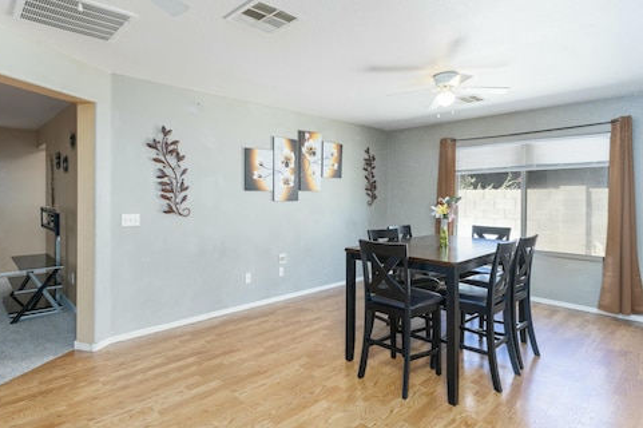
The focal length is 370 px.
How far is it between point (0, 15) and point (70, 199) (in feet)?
8.12

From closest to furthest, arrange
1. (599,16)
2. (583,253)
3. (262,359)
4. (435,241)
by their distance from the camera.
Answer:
(599,16)
(262,359)
(435,241)
(583,253)

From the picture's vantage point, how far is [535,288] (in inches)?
192

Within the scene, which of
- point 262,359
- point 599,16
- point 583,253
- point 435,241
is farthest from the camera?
point 583,253

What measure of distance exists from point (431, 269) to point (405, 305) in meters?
0.33

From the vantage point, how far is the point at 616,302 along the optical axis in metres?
4.18

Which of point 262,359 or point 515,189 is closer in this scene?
point 262,359

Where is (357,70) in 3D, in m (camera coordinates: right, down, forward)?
(0.30, -1.26, 3.17)

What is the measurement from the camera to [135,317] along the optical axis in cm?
342

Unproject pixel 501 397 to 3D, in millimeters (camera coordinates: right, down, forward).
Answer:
(1198, 1226, 2579)

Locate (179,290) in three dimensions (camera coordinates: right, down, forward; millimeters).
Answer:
(-1477, 790, 3729)

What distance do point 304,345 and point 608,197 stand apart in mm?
3707

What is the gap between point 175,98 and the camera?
3.58 m

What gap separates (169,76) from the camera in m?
3.28

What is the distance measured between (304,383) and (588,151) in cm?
415

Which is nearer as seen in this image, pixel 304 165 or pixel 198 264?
pixel 198 264

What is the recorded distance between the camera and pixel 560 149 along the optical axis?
4615mm

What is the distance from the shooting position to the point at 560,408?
8.08 feet

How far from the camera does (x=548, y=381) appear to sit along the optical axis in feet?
9.19

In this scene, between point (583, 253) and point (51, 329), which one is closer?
point (51, 329)

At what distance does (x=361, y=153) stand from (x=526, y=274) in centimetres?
319

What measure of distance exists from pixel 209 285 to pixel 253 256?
649 mm

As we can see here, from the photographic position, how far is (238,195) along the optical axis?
13.8 feet
